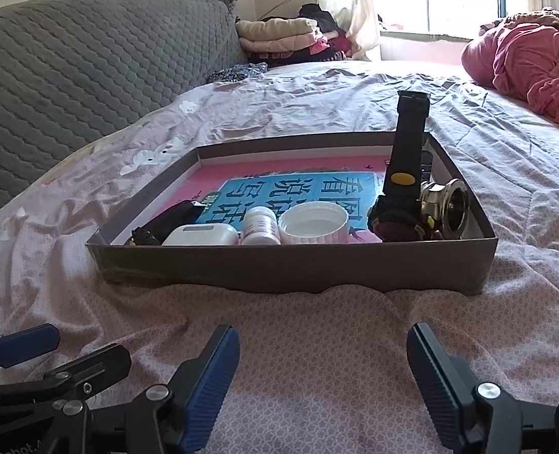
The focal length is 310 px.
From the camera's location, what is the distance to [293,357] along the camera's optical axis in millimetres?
157

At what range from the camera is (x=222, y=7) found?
1582 mm

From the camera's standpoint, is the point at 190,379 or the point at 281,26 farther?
the point at 281,26

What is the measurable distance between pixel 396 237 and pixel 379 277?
0.095 feet

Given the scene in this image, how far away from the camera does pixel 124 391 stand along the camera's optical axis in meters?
0.146

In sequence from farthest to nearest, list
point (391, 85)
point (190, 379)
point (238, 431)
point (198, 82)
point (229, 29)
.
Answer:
point (229, 29), point (198, 82), point (391, 85), point (238, 431), point (190, 379)

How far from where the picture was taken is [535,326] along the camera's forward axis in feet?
0.420

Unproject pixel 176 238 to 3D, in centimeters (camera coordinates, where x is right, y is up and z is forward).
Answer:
(-7.7, -0.8, 22.6)

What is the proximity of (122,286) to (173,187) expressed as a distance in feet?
0.529

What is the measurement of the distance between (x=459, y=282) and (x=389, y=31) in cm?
300.9

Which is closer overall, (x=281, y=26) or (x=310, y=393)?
(x=310, y=393)

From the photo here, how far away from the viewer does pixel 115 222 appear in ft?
0.887

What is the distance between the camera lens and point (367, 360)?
14.6 cm

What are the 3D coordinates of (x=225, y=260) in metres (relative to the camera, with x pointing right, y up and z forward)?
(-0.034, -0.020, 0.193)

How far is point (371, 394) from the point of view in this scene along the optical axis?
5.06 inches

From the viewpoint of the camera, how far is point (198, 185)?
0.369 metres

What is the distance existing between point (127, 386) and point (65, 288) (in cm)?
13.3

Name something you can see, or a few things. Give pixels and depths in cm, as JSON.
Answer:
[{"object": "box", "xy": [298, 265], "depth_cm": 18.3}]
